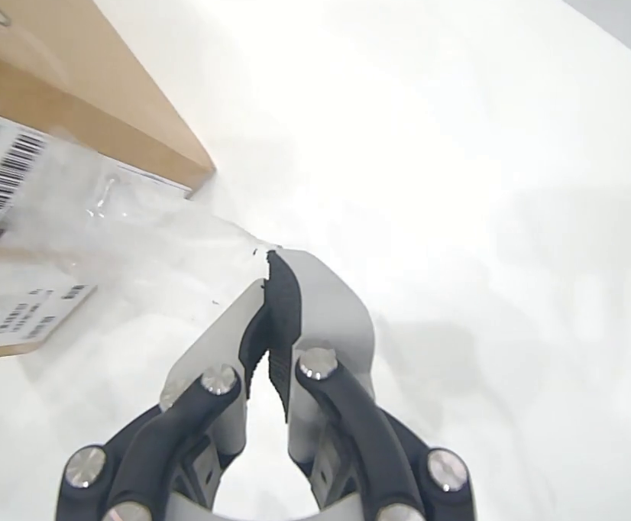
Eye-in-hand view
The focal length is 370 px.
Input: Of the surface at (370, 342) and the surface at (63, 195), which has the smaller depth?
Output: It looks like the surface at (370, 342) is nearer.
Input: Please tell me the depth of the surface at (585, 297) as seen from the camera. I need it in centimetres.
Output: Approximately 17 centimeters.
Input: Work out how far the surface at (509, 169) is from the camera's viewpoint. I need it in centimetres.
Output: Its depth is about 19 centimeters.
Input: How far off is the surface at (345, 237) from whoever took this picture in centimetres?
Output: Around 21 centimeters.
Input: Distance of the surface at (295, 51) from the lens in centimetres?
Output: It's 23 centimeters away.
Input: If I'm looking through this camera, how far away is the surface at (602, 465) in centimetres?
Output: 16 centimeters, roughly.
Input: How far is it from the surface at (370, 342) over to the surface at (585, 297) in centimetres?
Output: Straight line: 13 centimeters.
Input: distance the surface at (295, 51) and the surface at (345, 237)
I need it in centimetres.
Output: About 12 centimeters apart.
